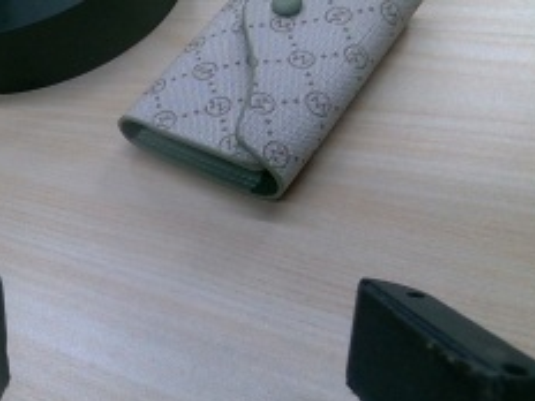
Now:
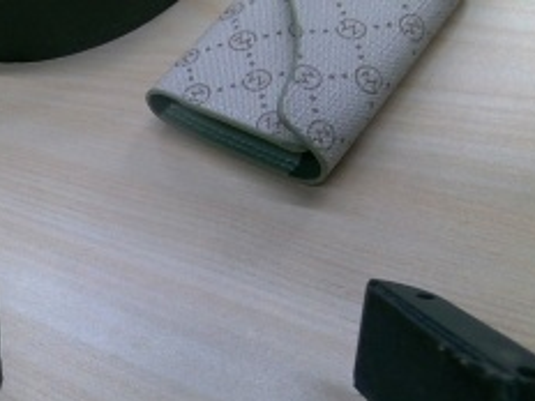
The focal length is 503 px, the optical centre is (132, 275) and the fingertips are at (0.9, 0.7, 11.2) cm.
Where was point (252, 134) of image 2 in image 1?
[215, 155]
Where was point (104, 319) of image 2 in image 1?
[83, 330]
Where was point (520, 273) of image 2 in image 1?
[460, 275]
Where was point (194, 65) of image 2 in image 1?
[161, 94]
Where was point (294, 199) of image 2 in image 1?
[255, 214]
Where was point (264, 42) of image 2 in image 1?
[224, 72]
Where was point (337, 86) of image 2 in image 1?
[290, 110]
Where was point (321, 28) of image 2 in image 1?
[275, 59]
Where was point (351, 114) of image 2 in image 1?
[303, 135]
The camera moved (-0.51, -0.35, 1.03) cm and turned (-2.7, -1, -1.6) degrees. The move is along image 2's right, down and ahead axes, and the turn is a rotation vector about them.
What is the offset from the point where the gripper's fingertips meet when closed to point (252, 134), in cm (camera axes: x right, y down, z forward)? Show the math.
Match in image 1: (215, 155)
Lens distortion: small
With the camera's turn undone = (215, 155) rotated by (2.7, 1, 1.6) degrees = (229, 132)
Disparity in x = 229 − 252 = -23 px
Pixels from centre = 229 − 132 = 97 px
Depth = (focal length × move right − pixels from centre × move ahead) ÷ disparity = (503 × (-0.51) − 97 × 1.03) ÷ (-23) = (-256.53 − 99.91) ÷ (-23) = -356.44 ÷ (-23) = 15.5 cm
Right of the camera = (x − centre x) × depth ÷ focal length = (252 − 132) × 15.5 ÷ 503 = 3.7 cm
Down from the camera = (y − centre y) × depth ÷ focal length = (134 − 275) × 15.5 ÷ 503 = -4.3 cm
From the fingertips = (right, down, depth) − fingertips = (3.7, -4.3, 15.5) − (0.9, 0.7, 11.2) = (2.8, -5.0, 4.3) cm
If I closed now, would that point be between the fingertips? no
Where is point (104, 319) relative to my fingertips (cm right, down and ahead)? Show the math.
Match in image 1: (83, 330)
Lens distortion: small
With the camera's turn undone = (83, 330) rotated by (2.7, 1, 1.6) degrees = (91, 305)
Disparity in y = 305 − 319 = -14 px
Pixels from centre = 305 − 275 = 30 px
Depth = (focal length × move down − pixels from centre × move ahead) ÷ disparity = (503 × (-0.35) − 30 × 1.03) ÷ (-14) = (-176.05 − 30.9) ÷ (-14) = -206.95 ÷ (-14) = 14.8 cm
Right of the camera = (x − centre x) × depth ÷ focal length = (104 − 132) × 14.8 ÷ 503 = -0.8 cm
Down from the camera = (y − centre y) × depth ÷ focal length = (319 − 275) × 14.8 ÷ 503 = 1.3 cm
From the fingertips = (right, down, depth) − fingertips = (-0.8, 1.3, 14.8) − (0.9, 0.7, 11.2) = (-1.7, 0.6, 3.6) cm
If I closed now, would that point be between the fingertips? no
